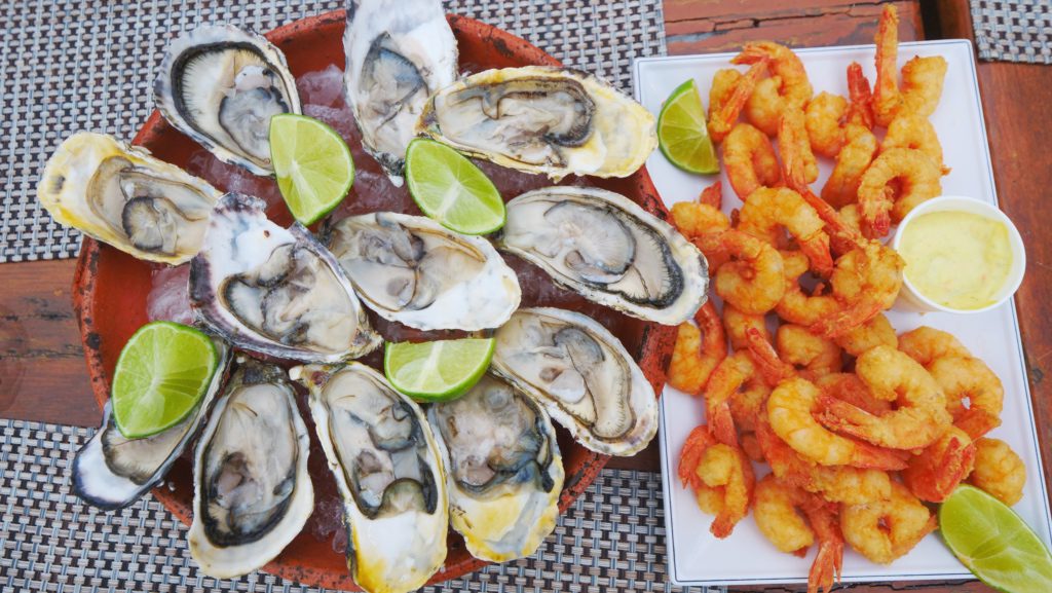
Operator: Ignore everything else; how wide is the oyster with white shell rim at (x=127, y=197)?
Robot: 3.9 cm
Operator: Ignore everything else; how wide is the white ramekin at (x=972, y=208)?
Robot: 6.0 cm
Operator: Ignore everything else; how wide is the raw oyster at (x=542, y=121)?
Robot: 4.2 cm
Operator: Ignore everything else; how wide is the lime wedge at (x=161, y=377)?
Robot: 4.6 cm
